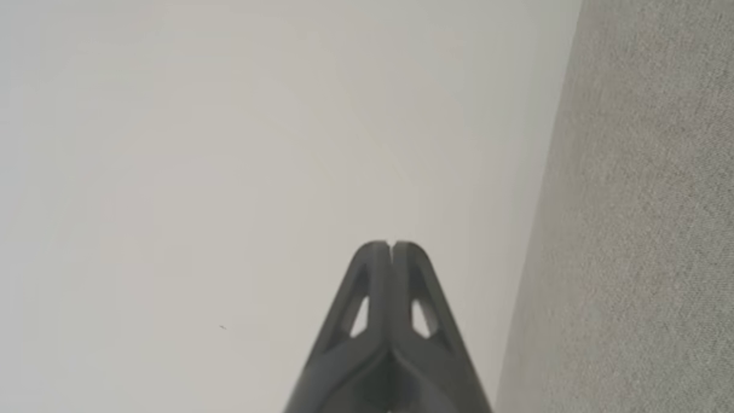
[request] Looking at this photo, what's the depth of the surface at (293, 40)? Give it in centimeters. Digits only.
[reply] 51.7
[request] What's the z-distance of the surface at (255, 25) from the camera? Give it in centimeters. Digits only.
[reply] 51.0
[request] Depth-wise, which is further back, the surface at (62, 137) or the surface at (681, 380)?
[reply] surface at (62, 137)
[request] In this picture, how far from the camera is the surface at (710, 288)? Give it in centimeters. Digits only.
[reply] 20.9
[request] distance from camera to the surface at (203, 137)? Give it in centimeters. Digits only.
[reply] 55.8
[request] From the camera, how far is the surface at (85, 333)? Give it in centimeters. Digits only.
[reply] 65.0
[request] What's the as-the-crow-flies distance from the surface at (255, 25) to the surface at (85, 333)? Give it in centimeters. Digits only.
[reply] 38.1
